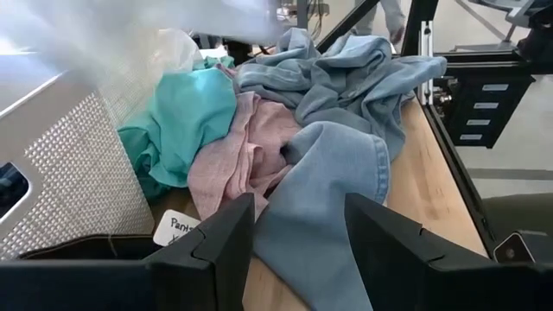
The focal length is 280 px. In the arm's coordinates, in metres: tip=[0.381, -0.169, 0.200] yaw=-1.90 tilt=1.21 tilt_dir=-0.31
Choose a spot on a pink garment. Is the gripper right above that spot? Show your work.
Pink garment: at (238, 167)
Spot straight below the gripper: below the image
Gap right in the image: about -0.060 m
Gap up in the image: about 0.145 m
Image right, in the arm's axes = (cos(yaw), sin(yaw)) = (cos(-1.90), sin(-1.90)) = (-0.323, -0.946)
Image up, in the arm's axes = (-sin(yaw), cos(yaw)) = (0.946, -0.323)
Move = gap right * image right + gap up * image up = -0.060 * (-0.323, -0.946) + 0.145 * (0.946, -0.323) = (0.157, 0.010) m
New position = tip + move = (0.381, -0.169) + (0.157, 0.010) = (0.538, -0.159) m
Distance to move = sqrt(0.157^2 + 0.010^2) = 0.157 m
Lined up (within 0.02 m)? 0.157 >= 0.02, so no
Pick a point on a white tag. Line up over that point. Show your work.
White tag: at (177, 224)
Spot straight below the gripper: below the image
Gap right in the image: about -0.121 m
Gap up in the image: about 0.096 m
Image right, in the arm's axes = (cos(yaw), sin(yaw)) = (cos(-1.90), sin(-1.90)) = (-0.323, -0.946)
Image up, in the arm's axes = (-sin(yaw), cos(yaw)) = (0.946, -0.323)
Move = gap right * image right + gap up * image up = -0.121 * (-0.323, -0.946) + 0.096 * (0.946, -0.323) = (0.130, 0.083) m
New position = tip + move = (0.381, -0.169) + (0.130, 0.083) = (0.511, -0.086) m
Distance to move = sqrt(0.130^2 + 0.083^2) = 0.154 m
Lined up already (within 0.02 m)? 0.154 >= 0.02, so no
